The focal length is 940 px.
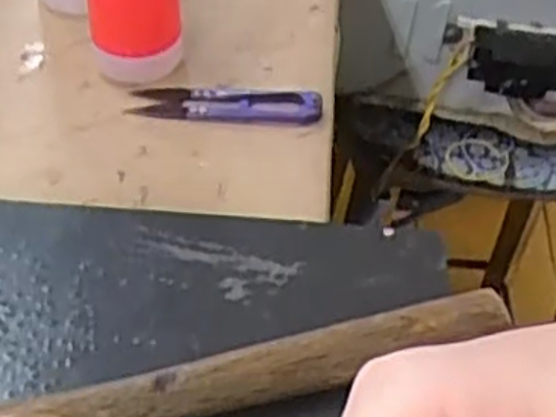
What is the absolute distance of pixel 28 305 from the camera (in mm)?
378

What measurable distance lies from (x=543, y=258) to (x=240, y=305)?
102.3 cm

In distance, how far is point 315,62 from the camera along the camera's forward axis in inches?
20.92

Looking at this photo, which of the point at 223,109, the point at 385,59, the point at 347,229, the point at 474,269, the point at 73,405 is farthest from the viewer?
the point at 474,269

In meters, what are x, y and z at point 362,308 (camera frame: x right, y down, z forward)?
(0.035, 0.042, 0.391)

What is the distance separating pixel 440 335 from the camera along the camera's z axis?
361 mm

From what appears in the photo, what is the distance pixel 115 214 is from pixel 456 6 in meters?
0.37

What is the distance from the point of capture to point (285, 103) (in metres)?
0.49

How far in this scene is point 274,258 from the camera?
0.40 meters

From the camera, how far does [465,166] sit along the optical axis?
736 mm

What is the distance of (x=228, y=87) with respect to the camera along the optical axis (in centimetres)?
49.8

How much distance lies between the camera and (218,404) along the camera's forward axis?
0.34 m

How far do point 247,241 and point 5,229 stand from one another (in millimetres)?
104

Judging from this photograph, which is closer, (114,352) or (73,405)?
(73,405)

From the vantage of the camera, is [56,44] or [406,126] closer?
[56,44]

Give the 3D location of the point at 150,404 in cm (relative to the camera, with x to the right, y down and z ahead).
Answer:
(-4.6, 7.0, 33.4)

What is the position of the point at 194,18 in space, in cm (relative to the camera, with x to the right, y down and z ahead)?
(-4.7, -10.6, 52.4)

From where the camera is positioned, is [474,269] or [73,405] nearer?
[73,405]

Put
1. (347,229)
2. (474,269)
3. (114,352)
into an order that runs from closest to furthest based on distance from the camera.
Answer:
(114,352) < (347,229) < (474,269)

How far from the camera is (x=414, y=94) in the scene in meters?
0.75

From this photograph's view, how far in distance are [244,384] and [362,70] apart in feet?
1.43

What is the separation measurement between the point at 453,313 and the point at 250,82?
19.2 cm

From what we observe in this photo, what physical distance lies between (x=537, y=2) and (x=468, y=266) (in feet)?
2.01
